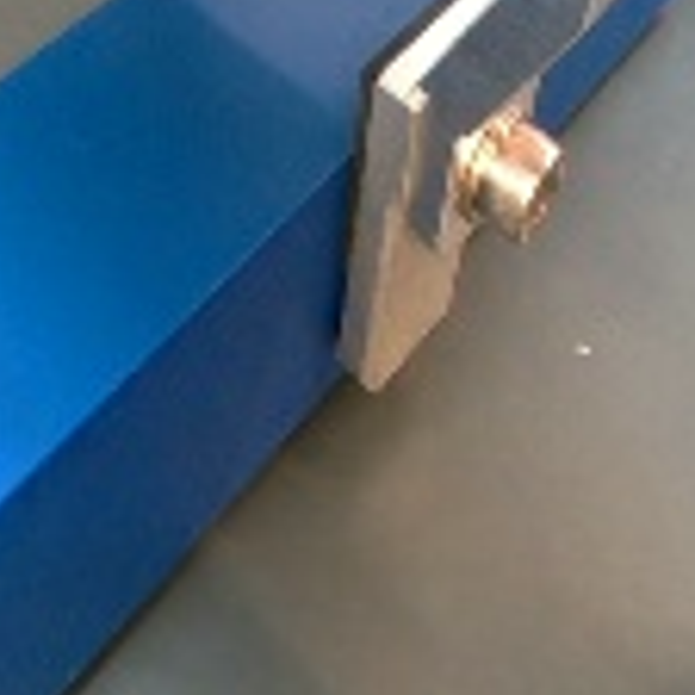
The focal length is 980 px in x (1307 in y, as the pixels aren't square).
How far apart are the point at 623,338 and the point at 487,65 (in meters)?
0.054

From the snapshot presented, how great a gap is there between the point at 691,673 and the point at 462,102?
2.61 inches

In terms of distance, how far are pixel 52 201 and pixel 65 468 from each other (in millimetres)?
29

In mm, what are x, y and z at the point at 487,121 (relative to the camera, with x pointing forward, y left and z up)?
(126, -17, 21)

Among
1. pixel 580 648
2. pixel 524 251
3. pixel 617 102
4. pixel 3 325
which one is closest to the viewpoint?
pixel 3 325

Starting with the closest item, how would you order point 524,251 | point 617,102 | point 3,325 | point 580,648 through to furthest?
point 3,325 → point 580,648 → point 524,251 → point 617,102

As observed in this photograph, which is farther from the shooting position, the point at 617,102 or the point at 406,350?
the point at 617,102

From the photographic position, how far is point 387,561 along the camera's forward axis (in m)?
0.139

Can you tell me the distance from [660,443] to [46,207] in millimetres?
96

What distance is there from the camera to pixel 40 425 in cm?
10.4

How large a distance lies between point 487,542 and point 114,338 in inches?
2.38

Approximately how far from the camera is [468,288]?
0.545 ft

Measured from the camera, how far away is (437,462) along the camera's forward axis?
0.148m

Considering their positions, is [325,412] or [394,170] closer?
[394,170]

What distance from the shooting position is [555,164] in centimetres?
12.8

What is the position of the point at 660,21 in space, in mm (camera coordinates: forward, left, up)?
(207, -62, 49)

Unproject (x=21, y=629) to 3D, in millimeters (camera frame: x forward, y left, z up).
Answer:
(114, 40, -26)

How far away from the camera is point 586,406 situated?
6.20 inches

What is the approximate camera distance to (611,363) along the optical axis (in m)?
0.162

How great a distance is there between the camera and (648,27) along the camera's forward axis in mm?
204

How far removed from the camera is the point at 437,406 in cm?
15.4

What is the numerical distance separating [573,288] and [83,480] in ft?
0.301

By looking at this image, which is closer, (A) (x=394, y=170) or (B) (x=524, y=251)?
(A) (x=394, y=170)
